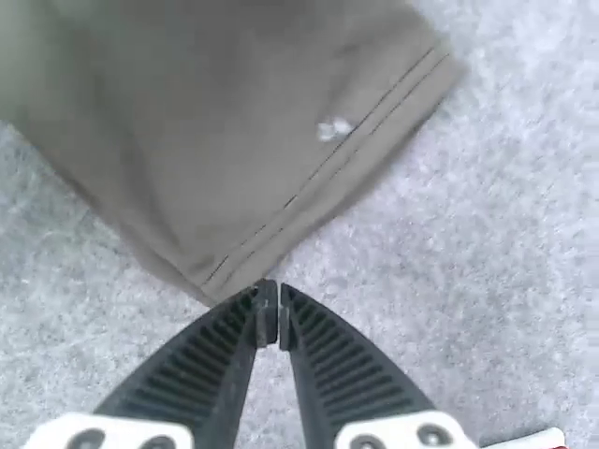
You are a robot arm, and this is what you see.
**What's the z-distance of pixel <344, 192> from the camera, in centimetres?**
22.6 cm.

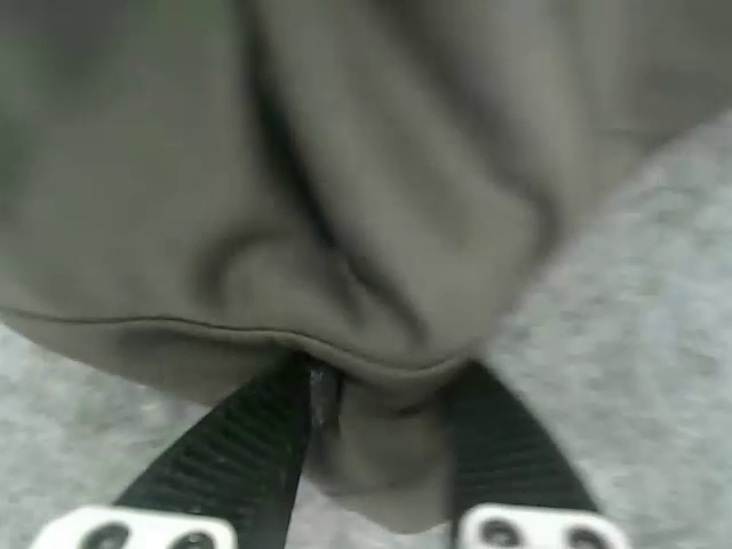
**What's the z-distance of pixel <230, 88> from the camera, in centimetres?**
11.0 cm.

